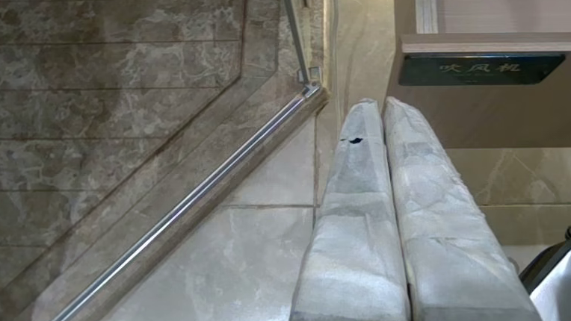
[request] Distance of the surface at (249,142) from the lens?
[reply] 69.6 cm.
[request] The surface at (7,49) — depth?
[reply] 78.3 cm.
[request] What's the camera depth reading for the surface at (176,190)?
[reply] 69.3 cm.
